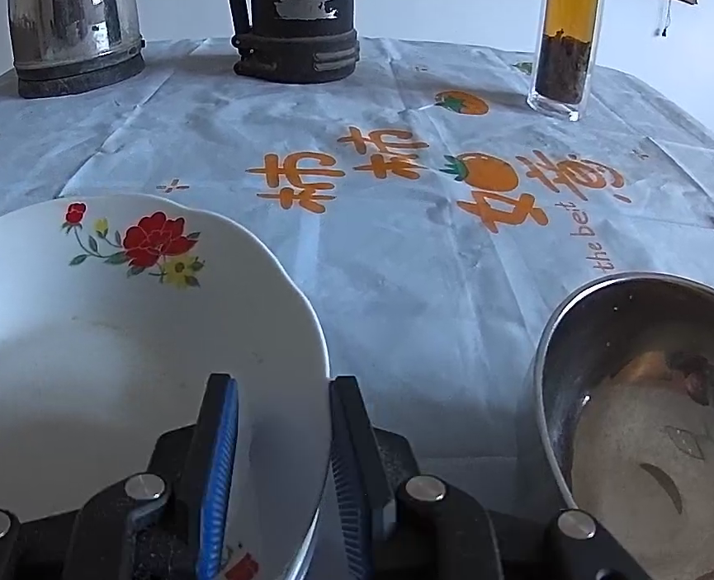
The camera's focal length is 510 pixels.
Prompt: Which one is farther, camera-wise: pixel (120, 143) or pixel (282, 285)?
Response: It would be pixel (120, 143).

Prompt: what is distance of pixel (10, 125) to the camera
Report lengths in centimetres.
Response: Roughly 38 centimeters.

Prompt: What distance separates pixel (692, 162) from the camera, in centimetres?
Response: Roughly 41 centimeters from the viewpoint.

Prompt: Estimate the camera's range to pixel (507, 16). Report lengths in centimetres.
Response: Roughly 158 centimeters.

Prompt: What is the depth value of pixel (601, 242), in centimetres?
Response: 29 centimeters, roughly.

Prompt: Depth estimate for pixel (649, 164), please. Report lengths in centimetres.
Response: Its depth is about 39 centimeters.

